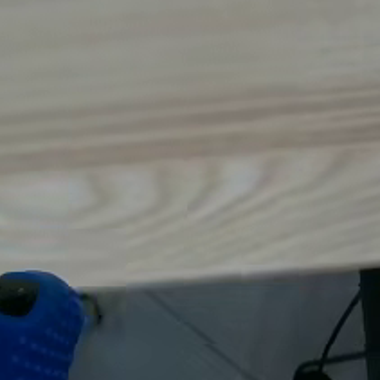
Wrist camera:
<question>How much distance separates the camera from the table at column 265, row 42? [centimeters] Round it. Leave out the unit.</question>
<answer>23</answer>
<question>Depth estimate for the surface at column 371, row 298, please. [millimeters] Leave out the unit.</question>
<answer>418</answer>
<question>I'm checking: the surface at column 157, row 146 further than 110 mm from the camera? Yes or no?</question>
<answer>yes</answer>
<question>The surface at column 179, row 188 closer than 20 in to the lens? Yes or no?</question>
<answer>yes</answer>
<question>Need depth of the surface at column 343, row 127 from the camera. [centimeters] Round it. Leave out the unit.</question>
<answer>22</answer>
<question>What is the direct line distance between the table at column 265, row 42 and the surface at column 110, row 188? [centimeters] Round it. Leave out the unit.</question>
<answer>7</answer>
